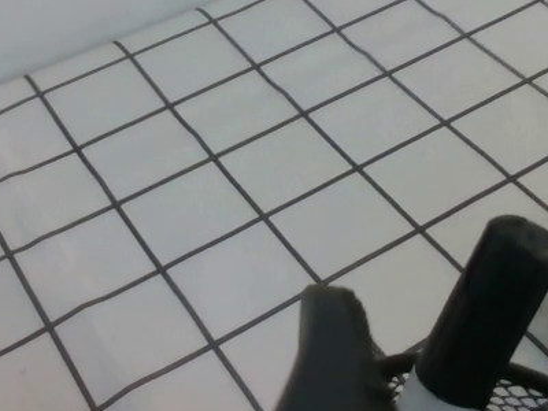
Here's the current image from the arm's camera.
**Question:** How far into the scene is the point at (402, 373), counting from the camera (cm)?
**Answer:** 18.7

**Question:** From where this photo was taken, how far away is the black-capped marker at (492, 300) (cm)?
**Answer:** 16.1

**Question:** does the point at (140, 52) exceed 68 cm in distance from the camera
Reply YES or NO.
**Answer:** NO

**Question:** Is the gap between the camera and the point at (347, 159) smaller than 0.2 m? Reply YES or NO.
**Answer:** NO

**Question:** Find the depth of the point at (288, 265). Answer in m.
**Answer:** 0.328

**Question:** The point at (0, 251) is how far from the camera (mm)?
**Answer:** 334

